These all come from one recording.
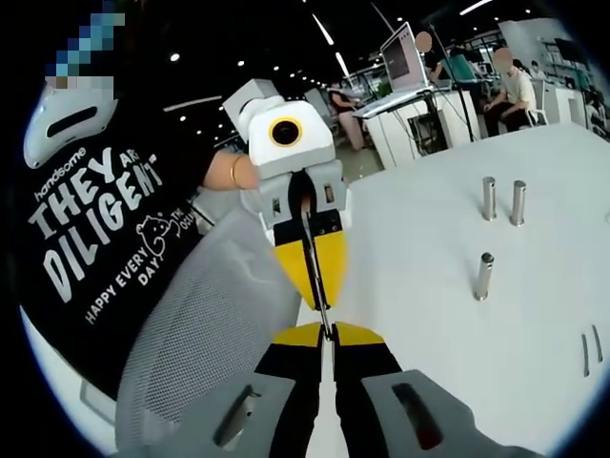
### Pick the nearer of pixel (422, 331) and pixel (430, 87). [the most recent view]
pixel (422, 331)

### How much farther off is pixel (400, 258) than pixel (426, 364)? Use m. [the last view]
0.126 metres

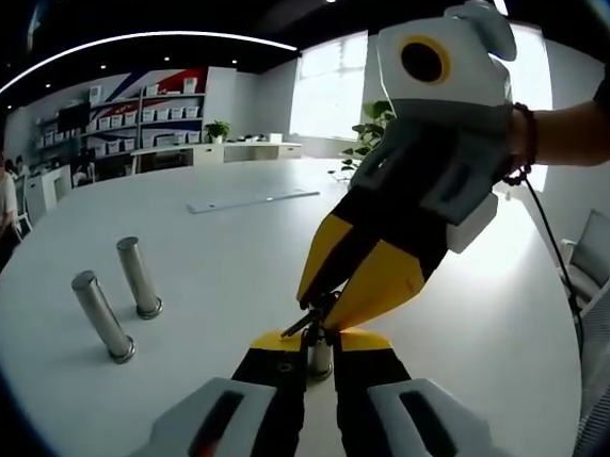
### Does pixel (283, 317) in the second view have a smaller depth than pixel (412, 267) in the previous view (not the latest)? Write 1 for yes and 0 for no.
1

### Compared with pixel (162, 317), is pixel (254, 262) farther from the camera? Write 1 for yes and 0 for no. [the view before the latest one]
1

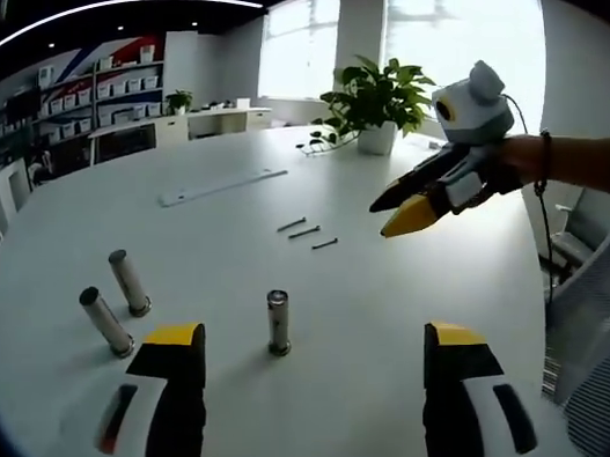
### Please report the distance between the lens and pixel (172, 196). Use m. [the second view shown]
0.442 metres

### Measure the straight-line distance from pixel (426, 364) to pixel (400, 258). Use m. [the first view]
0.156 metres

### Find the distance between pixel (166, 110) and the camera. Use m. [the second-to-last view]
3.751 metres

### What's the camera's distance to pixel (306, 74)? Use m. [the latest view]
3.008 metres

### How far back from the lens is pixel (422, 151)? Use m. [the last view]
1.034 metres

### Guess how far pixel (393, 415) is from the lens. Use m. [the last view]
0.130 metres

